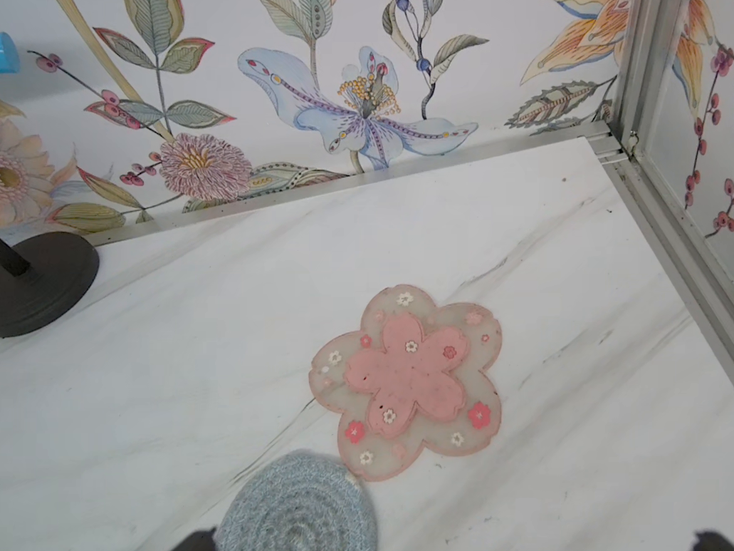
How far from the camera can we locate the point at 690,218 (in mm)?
446

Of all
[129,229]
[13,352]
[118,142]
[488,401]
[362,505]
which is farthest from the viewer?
[129,229]

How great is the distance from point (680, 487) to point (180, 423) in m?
0.360

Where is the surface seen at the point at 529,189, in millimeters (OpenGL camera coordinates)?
(163, 80, -459)

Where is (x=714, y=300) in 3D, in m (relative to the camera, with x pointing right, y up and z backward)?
(0.293, -0.019, -0.358)

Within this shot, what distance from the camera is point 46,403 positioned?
0.439m

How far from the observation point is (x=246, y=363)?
0.415 metres

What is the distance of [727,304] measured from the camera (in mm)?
381

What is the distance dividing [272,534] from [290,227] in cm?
27.2

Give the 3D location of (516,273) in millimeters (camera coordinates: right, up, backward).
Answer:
(132, 2, -401)

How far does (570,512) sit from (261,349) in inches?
10.49

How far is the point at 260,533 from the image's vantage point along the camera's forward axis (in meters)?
0.324

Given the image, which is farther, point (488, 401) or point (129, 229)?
point (129, 229)

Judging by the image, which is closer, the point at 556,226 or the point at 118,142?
the point at 556,226

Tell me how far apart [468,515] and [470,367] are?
0.329 feet

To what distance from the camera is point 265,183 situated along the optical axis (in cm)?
56.7

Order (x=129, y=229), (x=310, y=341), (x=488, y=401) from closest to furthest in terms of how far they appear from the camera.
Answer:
(x=488, y=401), (x=310, y=341), (x=129, y=229)

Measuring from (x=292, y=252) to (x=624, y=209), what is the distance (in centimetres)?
31.7

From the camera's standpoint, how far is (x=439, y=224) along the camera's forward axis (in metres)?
0.459

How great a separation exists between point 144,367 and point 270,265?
0.427 feet

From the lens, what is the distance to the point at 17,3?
1.421 feet

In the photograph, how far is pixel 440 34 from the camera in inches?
17.89

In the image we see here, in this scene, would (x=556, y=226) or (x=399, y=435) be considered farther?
(x=556, y=226)
